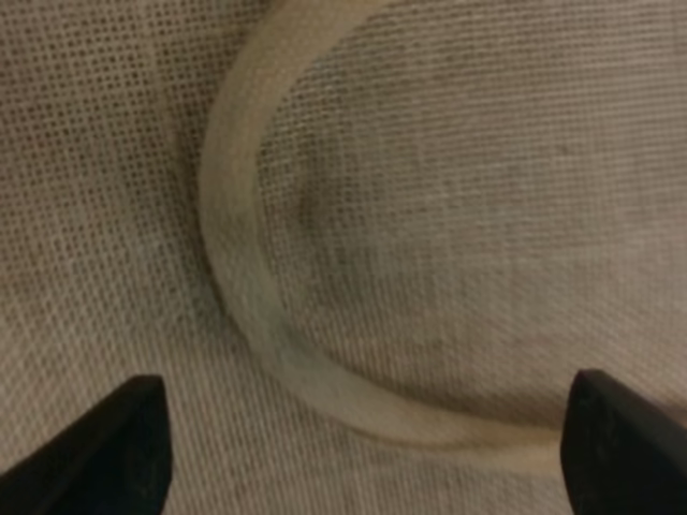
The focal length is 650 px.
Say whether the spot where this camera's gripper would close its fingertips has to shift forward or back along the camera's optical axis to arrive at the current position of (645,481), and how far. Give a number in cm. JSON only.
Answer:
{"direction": "back", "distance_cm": 2.9}

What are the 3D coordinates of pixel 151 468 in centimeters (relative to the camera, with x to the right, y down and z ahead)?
(-3.4, 3.6, 11.3)

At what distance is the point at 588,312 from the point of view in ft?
0.53

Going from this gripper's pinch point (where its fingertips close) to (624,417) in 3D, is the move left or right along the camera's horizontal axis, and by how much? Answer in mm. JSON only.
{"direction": "right", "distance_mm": 39}

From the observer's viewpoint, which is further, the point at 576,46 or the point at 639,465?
the point at 576,46

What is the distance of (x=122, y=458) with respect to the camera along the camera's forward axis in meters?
0.10

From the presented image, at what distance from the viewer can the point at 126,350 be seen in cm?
15.5

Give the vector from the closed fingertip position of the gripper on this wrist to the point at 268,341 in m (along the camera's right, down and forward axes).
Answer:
(-0.023, -0.011, 0.032)

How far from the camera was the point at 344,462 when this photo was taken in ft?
0.55

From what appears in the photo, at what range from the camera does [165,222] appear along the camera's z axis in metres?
0.15

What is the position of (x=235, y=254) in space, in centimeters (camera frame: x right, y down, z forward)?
(-2.6, -0.2, 14.9)

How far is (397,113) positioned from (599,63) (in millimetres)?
46

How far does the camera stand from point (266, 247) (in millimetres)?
150

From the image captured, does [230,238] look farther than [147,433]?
Yes

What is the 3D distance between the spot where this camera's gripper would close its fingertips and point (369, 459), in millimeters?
49

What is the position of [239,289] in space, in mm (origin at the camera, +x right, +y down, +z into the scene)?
(-26, 6, 152)

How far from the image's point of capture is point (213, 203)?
146 mm

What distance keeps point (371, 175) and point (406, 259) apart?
0.02 meters

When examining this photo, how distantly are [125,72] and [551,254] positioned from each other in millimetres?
104

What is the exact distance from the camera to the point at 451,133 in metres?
0.15

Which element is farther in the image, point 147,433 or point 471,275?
point 471,275

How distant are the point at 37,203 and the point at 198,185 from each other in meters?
0.04

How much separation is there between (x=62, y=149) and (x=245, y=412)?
74 millimetres

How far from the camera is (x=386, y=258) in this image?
0.501 feet
